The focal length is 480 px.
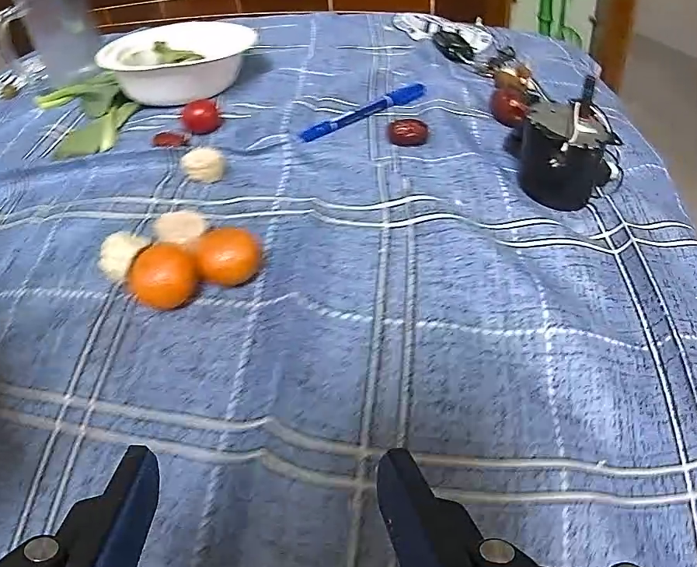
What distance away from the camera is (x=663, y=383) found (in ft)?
0.674

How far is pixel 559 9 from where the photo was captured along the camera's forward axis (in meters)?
0.862

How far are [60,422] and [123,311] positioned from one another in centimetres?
7.3

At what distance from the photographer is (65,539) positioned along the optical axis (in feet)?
0.206

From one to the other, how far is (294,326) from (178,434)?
7.8 centimetres

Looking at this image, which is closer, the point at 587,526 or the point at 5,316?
the point at 587,526

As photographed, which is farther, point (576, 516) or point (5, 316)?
point (5, 316)

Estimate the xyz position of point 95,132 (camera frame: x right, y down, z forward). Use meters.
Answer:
(-0.227, -0.147, 0.383)

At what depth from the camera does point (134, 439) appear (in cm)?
19.1

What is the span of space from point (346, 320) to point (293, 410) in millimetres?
56

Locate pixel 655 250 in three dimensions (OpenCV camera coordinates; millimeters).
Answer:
(196, -25, 257)

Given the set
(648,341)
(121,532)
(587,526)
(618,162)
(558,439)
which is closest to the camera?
(121,532)

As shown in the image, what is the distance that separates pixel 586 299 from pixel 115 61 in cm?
42.7

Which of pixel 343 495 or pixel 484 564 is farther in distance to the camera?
pixel 343 495

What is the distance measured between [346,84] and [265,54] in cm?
12.5

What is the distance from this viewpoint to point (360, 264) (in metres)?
0.266

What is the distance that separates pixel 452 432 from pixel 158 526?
5.13 inches

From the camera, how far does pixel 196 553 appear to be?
0.157m

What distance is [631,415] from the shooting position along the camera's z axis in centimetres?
19.6

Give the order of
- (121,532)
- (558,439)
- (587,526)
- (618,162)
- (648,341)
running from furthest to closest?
(618,162), (648,341), (558,439), (587,526), (121,532)

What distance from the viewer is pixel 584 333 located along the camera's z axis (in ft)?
0.741

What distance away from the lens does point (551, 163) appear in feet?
0.887

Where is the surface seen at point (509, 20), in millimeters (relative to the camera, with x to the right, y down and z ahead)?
(339, -522, 812)
